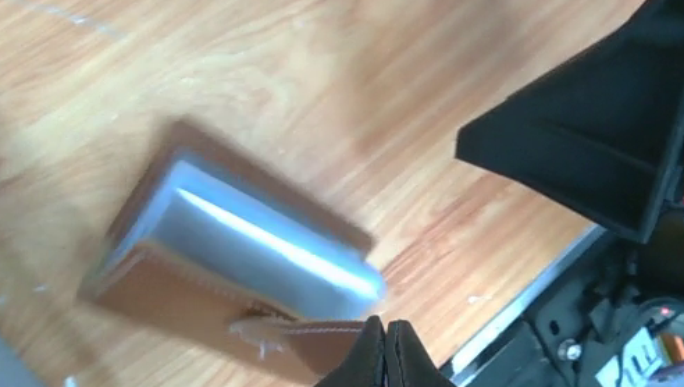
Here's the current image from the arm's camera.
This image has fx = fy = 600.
In terms of distance to the camera, between the surface at (560, 329) and the surface at (356, 272) the larger belongs to the surface at (560, 329).
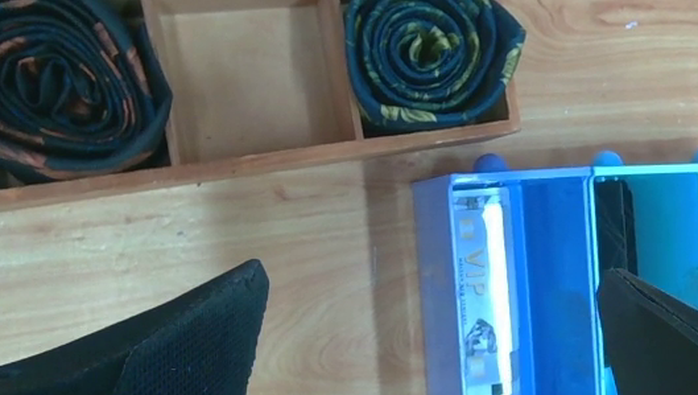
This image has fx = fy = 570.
In terms of distance to the camera, between the surface at (185, 304) and the surface at (108, 11) the larger belongs to the surface at (108, 11).
